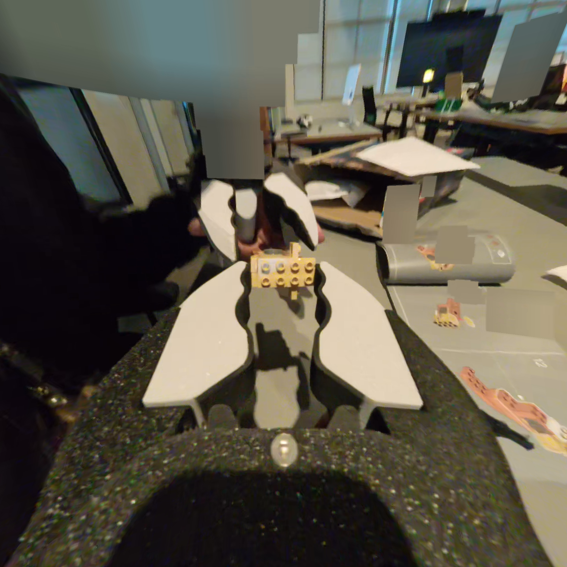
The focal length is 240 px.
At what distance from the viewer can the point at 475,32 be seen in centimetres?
411.3

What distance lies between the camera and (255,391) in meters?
0.203

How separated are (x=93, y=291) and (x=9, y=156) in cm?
12.8

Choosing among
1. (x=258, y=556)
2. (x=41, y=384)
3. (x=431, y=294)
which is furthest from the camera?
(x=431, y=294)

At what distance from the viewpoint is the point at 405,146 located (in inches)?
18.25

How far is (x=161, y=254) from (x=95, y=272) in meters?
0.084

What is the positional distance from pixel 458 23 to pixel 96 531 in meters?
6.718

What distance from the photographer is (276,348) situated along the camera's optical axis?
23.6 cm

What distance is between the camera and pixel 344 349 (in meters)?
0.077

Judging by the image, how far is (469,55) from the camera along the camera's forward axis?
429.6 centimetres

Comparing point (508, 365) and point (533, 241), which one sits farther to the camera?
point (533, 241)

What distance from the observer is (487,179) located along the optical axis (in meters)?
0.580

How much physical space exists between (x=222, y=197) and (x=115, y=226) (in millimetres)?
215

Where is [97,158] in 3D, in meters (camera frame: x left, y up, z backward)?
(0.504, 0.338, -0.655)

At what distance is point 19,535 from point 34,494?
0.020 meters

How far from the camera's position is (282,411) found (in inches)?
7.44

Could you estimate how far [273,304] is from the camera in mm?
286

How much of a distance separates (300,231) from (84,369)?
23.2 centimetres

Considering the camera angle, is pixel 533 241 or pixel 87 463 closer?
pixel 87 463

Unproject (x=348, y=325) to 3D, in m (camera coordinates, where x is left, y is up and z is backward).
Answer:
(-0.023, -0.015, -0.086)

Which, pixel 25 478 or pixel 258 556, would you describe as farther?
pixel 25 478

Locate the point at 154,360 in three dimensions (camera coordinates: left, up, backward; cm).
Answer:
(3.8, -2.3, -7.2)

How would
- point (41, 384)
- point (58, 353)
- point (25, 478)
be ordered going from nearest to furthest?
1. point (25, 478)
2. point (41, 384)
3. point (58, 353)
